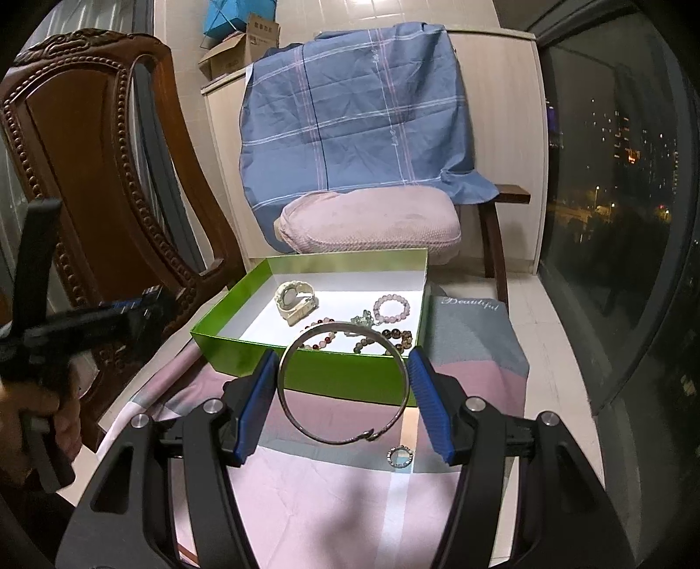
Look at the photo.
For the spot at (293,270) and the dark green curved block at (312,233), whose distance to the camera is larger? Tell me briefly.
I can't answer that: there isn't a dark green curved block in the photo.
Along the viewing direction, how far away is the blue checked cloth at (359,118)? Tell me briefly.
It's roughly 0.897 m from the lens.
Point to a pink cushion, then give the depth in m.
(372,223), 0.477 m
